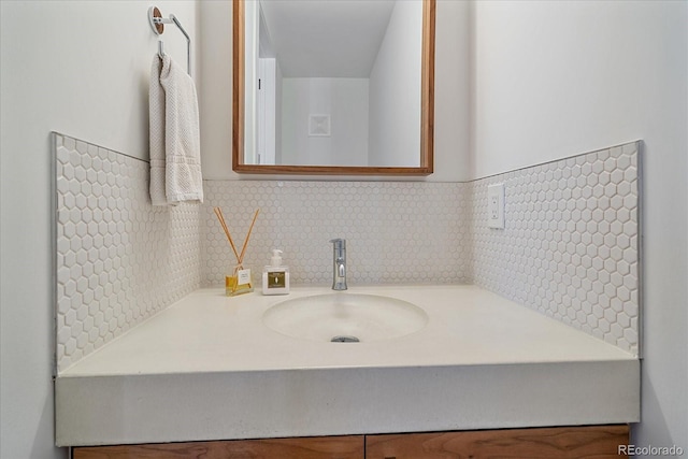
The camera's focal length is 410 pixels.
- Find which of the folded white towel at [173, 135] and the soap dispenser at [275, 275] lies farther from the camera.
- the soap dispenser
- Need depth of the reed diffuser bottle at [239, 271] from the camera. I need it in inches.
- 46.6 inches
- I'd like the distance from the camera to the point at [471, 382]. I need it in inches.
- 28.3 inches
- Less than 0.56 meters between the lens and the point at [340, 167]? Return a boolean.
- false
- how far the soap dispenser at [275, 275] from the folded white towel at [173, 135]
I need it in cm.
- 46.6 centimeters
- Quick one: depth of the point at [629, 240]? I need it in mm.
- 754 millimeters
